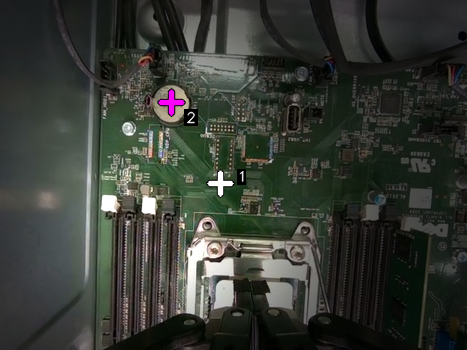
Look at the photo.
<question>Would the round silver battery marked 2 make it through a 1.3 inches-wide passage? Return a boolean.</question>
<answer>True</answer>
